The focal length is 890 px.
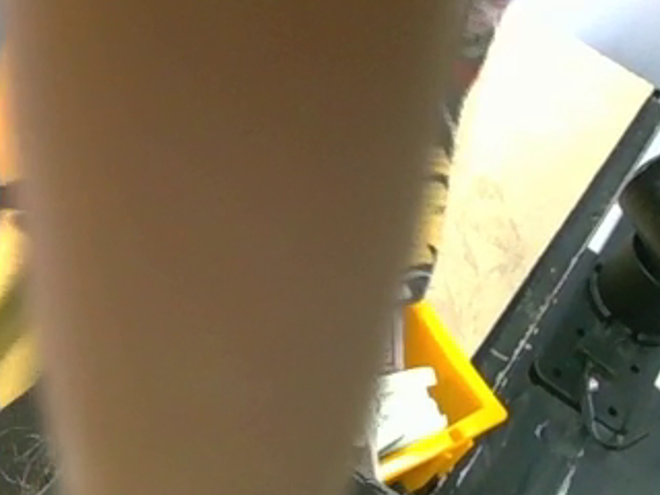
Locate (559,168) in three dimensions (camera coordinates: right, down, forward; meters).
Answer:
(0.180, -0.064, 0.730)

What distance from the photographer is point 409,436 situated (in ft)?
1.573

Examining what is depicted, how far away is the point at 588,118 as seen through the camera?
0.774 m

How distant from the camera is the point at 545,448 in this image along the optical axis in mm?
578

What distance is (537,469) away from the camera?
0.569m

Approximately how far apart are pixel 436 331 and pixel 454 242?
0.148 metres

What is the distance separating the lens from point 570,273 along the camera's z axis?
0.663 m

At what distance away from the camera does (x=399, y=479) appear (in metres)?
0.479

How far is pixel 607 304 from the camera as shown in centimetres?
63.4

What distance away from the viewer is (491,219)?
680 millimetres

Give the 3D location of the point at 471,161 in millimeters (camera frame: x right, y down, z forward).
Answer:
(108, -68, 708)

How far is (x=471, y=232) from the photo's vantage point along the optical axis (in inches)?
26.29

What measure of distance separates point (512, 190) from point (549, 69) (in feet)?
0.514

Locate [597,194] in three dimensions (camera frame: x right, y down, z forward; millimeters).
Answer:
(206, -43, 724)
